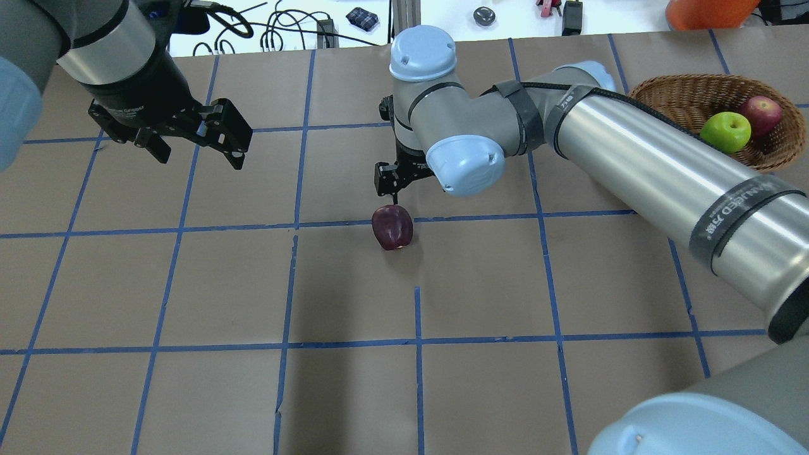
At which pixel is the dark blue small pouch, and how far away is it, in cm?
(363, 19), 120.9 cm
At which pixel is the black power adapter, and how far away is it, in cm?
(571, 22), 115.4 cm
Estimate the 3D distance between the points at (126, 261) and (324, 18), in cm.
80.1
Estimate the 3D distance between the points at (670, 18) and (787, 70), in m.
0.297
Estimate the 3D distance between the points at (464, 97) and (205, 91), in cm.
80.0
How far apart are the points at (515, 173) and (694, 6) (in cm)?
64.5
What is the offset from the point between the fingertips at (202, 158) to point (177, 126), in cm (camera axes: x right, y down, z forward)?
1.7, -1.8, -8.9
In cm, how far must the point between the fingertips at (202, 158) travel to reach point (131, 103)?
15.1
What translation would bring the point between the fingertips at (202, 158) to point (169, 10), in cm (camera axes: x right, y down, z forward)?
2.8, -11.5, -12.6
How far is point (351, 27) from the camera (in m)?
1.223
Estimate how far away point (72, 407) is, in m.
0.773
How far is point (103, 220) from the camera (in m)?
0.921
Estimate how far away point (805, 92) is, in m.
0.955
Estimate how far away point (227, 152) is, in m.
0.482
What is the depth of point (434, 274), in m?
0.834
